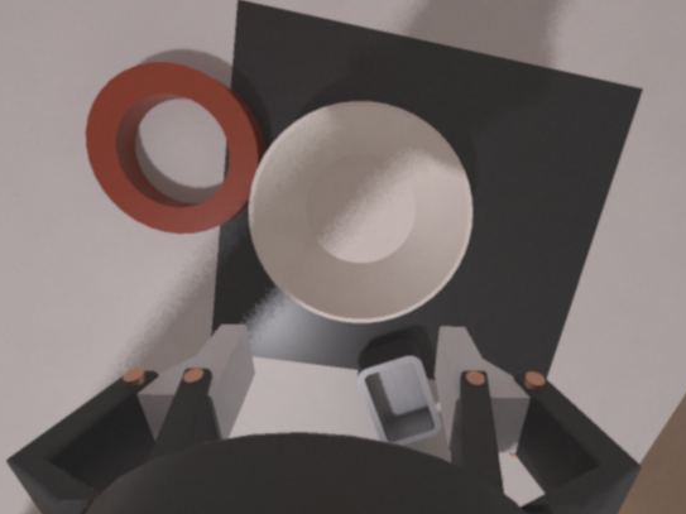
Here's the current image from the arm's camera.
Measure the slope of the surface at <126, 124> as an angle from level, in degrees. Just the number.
89
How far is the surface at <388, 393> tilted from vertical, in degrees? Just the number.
90
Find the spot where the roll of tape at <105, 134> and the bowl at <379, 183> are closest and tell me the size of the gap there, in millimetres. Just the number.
16
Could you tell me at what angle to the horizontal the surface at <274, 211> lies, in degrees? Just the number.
57
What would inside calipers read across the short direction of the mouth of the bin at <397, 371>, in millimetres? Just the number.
43
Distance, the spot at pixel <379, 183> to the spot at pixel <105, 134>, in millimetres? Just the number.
192
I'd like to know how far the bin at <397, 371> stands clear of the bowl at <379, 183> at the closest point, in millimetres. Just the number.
48
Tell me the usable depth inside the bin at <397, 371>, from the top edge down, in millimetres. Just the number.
24
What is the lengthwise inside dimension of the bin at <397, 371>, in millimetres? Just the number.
70
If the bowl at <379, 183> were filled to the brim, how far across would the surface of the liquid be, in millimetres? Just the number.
145
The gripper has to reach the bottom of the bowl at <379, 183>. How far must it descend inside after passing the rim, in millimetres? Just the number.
45
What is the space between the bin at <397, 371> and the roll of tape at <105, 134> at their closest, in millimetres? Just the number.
157
